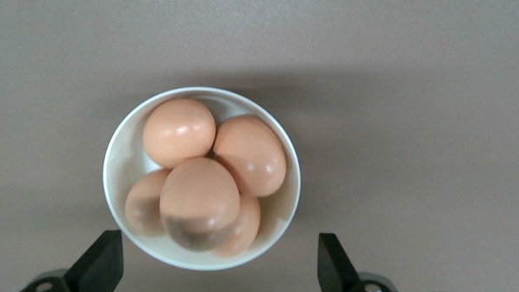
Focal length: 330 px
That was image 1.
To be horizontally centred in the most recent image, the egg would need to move right.
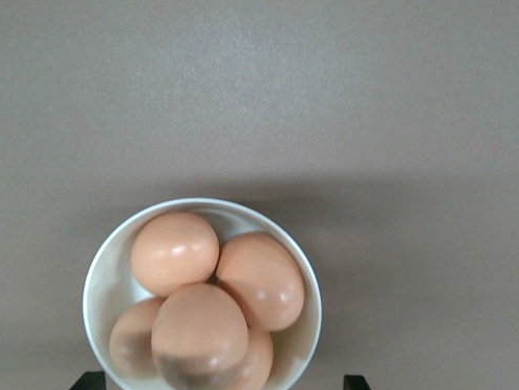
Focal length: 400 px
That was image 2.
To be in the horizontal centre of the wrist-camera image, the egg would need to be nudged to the right.
